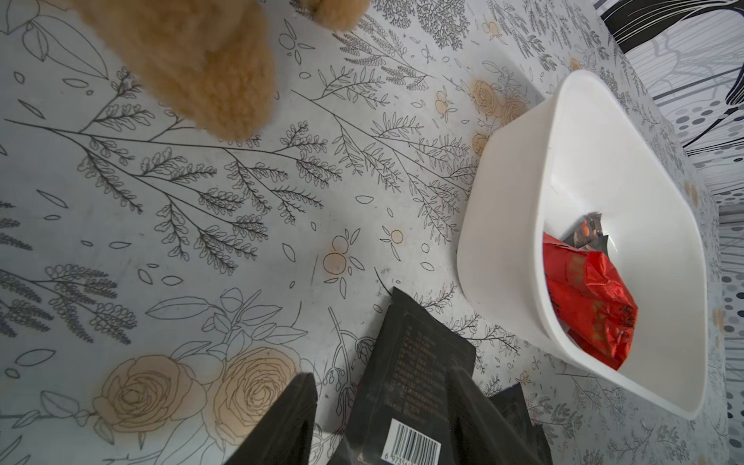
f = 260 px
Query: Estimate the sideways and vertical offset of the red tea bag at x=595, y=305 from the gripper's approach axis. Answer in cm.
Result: right by 15.4; down by 3.7
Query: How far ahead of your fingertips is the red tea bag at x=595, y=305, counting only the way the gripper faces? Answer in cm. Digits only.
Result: 8.0
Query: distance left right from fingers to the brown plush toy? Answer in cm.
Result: left by 5.3
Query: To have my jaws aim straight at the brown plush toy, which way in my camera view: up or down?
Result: up
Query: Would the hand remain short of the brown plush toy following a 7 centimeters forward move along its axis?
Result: Nope.
